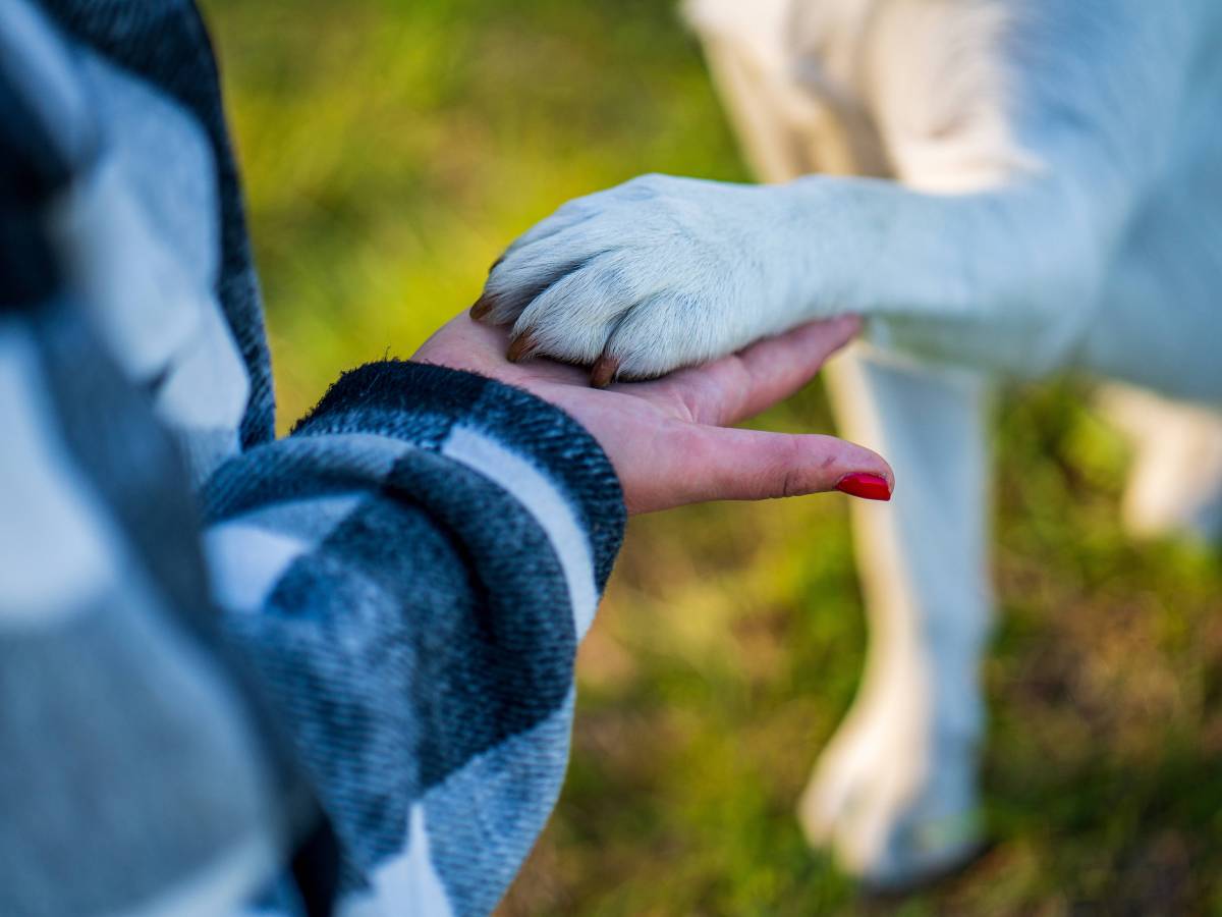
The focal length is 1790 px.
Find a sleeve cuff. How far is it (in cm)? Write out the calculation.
Position in the image: (484, 441)
Edges: (342, 375), (623, 505)
Size in pixels = sqrt((623 - 342)**2 + (505 - 375)**2) = 310 px
Actual size ~ 9.0 cm
Distance = focal length * actual size / size in pixels = 1790 * 9.0 / 310 = 52.0 cm
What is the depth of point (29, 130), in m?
0.433
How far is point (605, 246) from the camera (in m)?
0.594
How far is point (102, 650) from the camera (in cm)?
42.0
